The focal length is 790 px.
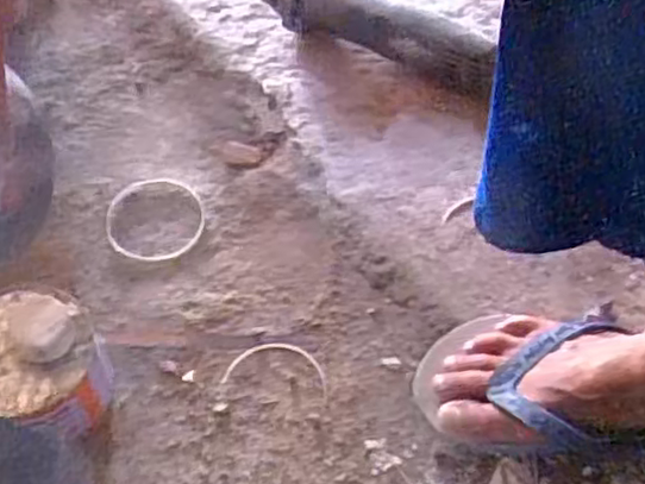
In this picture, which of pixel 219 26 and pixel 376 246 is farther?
pixel 219 26

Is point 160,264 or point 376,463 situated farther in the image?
point 160,264

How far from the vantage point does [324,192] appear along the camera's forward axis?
2.409 feet

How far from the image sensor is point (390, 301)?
0.672 m

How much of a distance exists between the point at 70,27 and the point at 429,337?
0.554 metres

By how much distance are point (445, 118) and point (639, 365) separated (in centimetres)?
32.4

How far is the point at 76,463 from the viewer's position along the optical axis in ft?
1.991

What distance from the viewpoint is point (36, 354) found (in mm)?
555

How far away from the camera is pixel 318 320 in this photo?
2.226ft

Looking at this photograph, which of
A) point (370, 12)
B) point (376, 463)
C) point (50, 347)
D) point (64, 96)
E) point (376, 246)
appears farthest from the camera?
point (64, 96)

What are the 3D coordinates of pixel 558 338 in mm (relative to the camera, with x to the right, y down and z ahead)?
(174, 71, 584)

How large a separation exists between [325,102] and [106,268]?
0.871 feet

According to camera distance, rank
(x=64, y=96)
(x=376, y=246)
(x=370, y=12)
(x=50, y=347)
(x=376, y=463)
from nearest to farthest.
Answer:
(x=50, y=347), (x=376, y=463), (x=376, y=246), (x=370, y=12), (x=64, y=96)

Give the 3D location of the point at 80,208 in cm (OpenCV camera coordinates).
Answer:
(-23.2, -3.2, 75.6)

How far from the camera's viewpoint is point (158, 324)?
2.225ft

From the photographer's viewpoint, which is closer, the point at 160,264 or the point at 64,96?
the point at 160,264

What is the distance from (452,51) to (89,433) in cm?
47.5

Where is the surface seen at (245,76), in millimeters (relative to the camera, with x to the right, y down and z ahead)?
(-79, -171, 813)

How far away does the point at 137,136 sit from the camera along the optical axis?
2.680ft

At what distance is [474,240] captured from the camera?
0.681 metres

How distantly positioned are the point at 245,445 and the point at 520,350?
22.4 centimetres

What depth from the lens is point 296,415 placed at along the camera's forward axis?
0.633 meters

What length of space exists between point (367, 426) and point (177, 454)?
0.490ft
